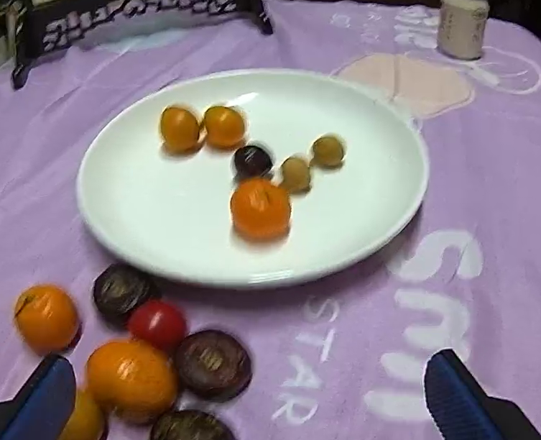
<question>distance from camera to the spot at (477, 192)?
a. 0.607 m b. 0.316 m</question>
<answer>b.</answer>
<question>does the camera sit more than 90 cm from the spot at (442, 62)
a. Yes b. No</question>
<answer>b.</answer>
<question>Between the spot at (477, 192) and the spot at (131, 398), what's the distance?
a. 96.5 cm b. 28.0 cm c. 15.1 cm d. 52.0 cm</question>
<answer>b.</answer>
